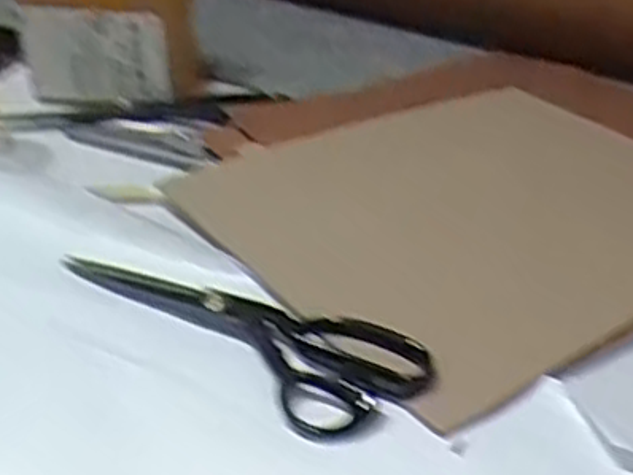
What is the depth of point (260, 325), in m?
0.55
